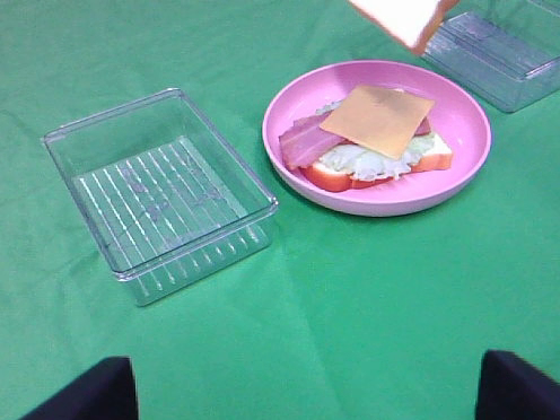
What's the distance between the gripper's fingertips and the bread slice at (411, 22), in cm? 36.0 centimetres.
